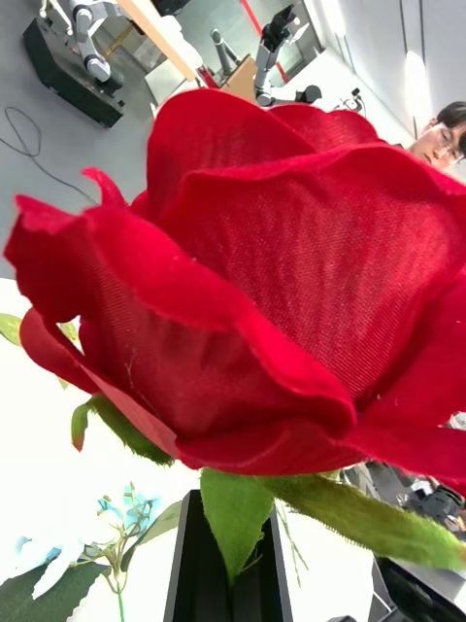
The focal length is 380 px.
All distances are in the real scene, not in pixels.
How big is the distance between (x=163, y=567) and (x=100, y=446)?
0.521ft

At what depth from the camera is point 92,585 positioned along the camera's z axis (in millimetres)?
368

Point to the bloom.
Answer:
(262,292)

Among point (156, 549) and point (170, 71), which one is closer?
point (156, 549)

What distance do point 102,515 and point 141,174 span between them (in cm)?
331.3

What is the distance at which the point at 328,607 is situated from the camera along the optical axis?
2.085ft

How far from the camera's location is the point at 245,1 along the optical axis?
5337mm

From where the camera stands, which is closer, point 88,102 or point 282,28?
point 282,28

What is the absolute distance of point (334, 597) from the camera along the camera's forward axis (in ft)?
2.18

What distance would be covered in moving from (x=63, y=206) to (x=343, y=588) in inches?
83.64

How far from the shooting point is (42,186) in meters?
2.05

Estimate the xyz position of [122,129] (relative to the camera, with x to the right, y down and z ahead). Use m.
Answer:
(-1.026, -1.725, 3.594)

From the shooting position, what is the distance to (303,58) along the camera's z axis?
6428mm

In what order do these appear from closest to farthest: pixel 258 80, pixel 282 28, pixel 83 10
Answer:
pixel 282 28 → pixel 258 80 → pixel 83 10

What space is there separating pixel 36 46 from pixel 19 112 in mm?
814

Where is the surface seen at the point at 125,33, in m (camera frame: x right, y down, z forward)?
(-1.292, -3.418, 4.629)

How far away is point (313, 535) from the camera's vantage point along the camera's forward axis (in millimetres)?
729

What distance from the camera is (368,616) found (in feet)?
2.42
